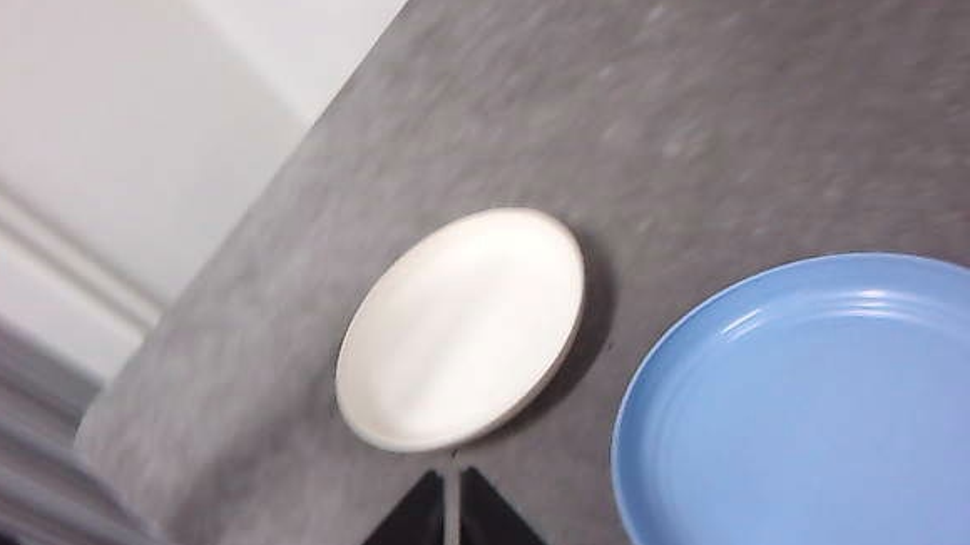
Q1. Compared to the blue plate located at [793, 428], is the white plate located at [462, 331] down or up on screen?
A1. Up.

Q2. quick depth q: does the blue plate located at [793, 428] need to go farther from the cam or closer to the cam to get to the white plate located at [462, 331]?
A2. Farther.

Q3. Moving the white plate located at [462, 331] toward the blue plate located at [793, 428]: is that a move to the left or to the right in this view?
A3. Right.

